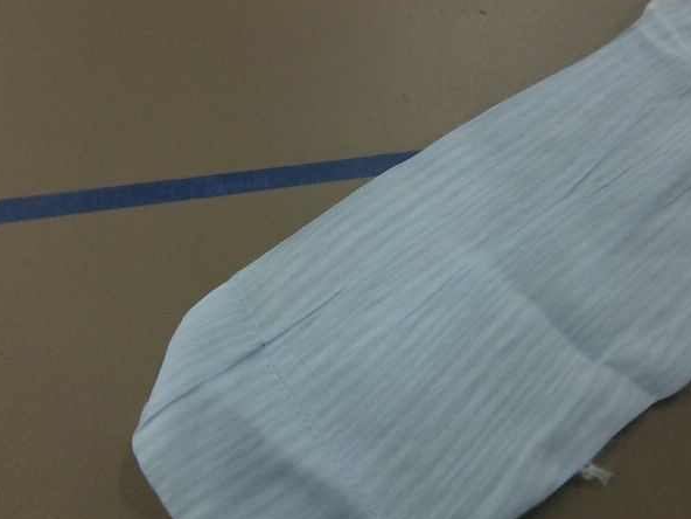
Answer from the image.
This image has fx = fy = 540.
Query: Tell me the distance from the camera to the spot at pixel (604,457).
A: 18.1 cm
B: 8.4 cm
Result: A
Query: Is the spot at pixel (375,402) further away from the camera than the spot at pixel (377,37)?
A: Yes
B: No
Result: B
Query: What's the straight distance from the spot at pixel (375,402) over to the spot at pixel (37,242)?
A: 13.0 cm
B: 20.2 cm
C: 8.4 cm
D: 31.4 cm
Result: A
Query: If you stretched a string from the spot at pixel (604,457) straight to the spot at pixel (465,126), how long would it be?
A: 13.5 cm
B: 6.5 cm
C: 28.3 cm
D: 59.2 cm
Result: A
Query: Is it more than 10 cm from the camera to the spot at pixel (37,242)?
A: No
B: Yes
Result: B
